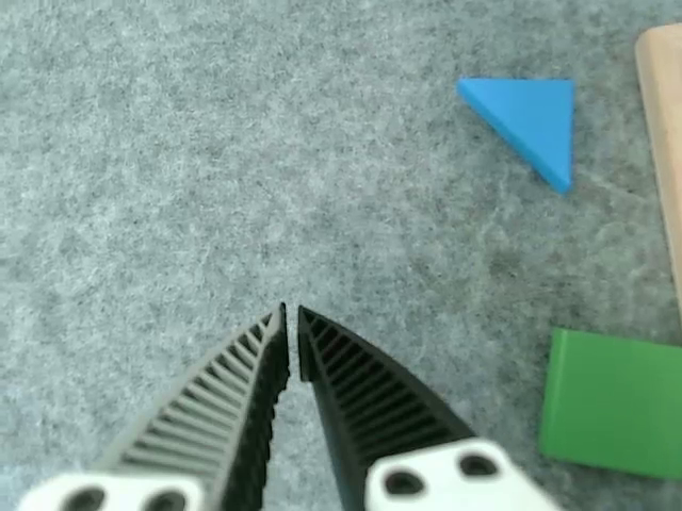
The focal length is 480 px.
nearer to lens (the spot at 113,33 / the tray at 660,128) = the tray at 660,128
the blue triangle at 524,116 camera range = 14.7 cm
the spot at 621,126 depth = 15.2 cm
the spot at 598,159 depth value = 15.1 cm
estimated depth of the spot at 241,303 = 16.2 cm
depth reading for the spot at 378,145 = 16.4 cm
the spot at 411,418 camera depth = 8.8 cm
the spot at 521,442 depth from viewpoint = 14.1 cm
